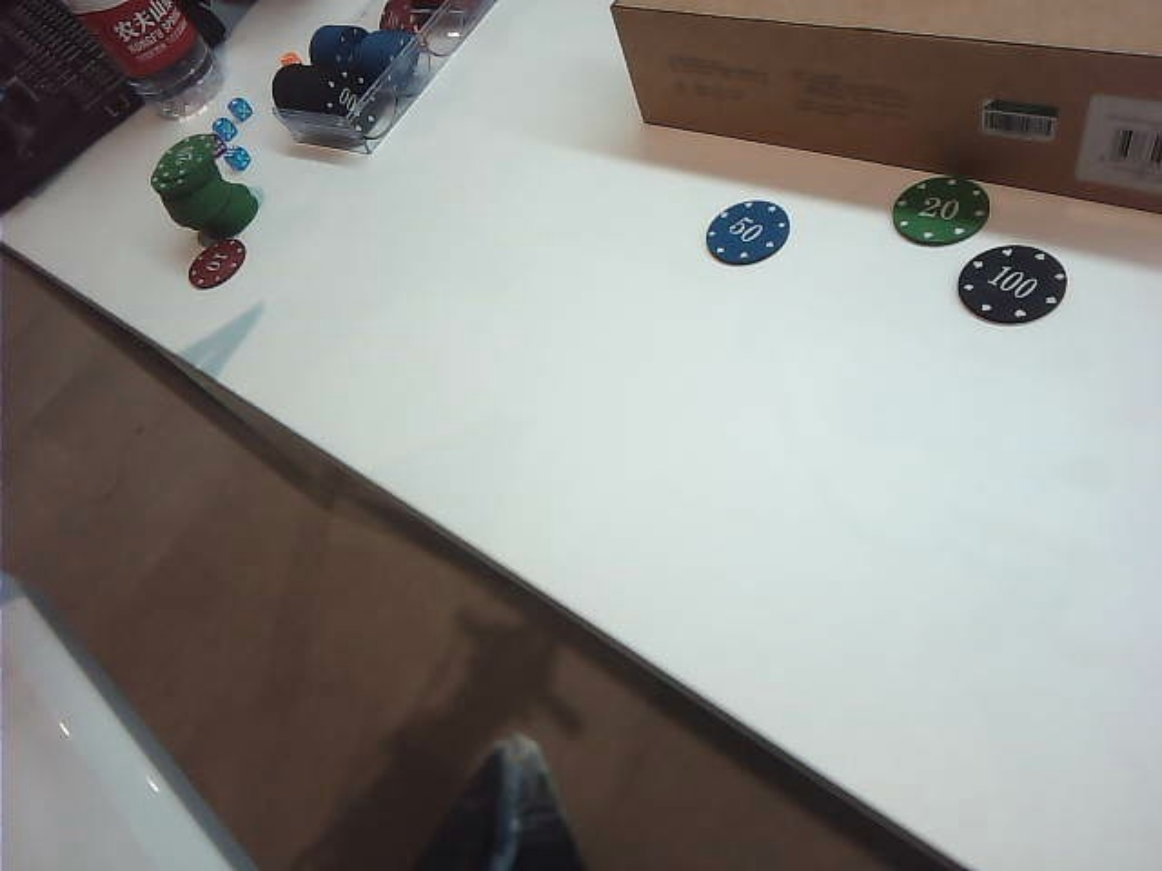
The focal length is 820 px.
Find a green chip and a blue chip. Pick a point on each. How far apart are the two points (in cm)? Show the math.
Green chip: pixel (941, 209), depth ≈ 35.8 cm
Blue chip: pixel (752, 227), depth ≈ 38.6 cm
Gap across the image ≈ 7.6 cm
Depth gap = 38.6 − 35.8 = 2.8 cm
Distance = √(gap across the image² + depth gap²) = √(7.6² + 2.8²) = 8.1 cm
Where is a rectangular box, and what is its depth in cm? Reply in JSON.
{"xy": [1035, 91], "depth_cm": 31.6}
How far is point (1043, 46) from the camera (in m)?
0.301
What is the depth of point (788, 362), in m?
0.342
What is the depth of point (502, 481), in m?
0.355
